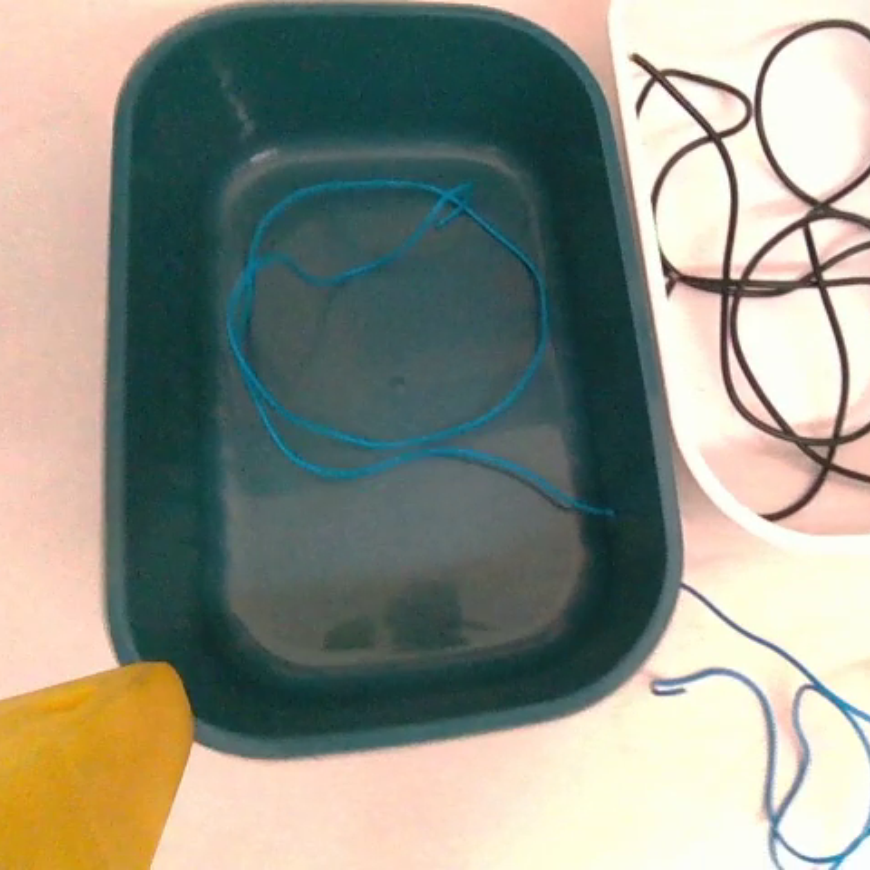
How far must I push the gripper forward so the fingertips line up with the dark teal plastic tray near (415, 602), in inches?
5.5 in
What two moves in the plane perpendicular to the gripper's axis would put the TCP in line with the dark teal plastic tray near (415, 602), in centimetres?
left: 4.5 cm and down: 9.7 cm
